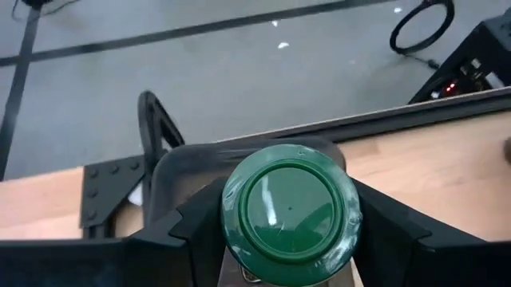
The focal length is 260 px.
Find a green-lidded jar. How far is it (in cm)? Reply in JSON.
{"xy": [291, 215], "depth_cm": 7.6}
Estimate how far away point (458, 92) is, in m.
0.82
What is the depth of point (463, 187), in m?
0.25
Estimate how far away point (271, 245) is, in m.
0.07
